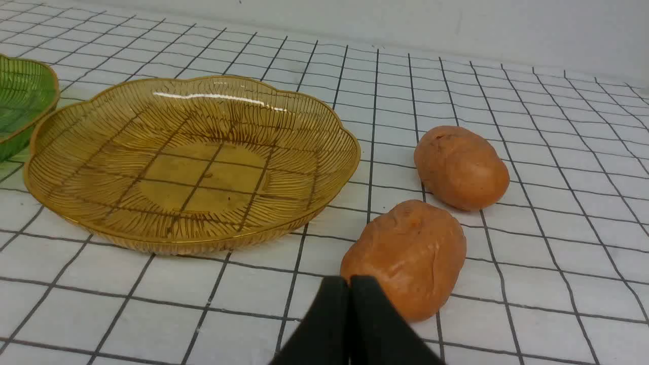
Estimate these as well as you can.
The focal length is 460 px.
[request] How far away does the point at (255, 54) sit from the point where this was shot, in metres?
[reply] 0.645 metres
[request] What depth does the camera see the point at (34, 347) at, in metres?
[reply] 0.251 metres
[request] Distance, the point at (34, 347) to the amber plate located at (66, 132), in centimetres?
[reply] 19.6 centimetres
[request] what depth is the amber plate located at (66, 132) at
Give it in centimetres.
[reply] 38.2 centimetres
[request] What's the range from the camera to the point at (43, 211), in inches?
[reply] 13.4 inches
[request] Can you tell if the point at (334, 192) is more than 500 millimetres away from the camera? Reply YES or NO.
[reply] NO
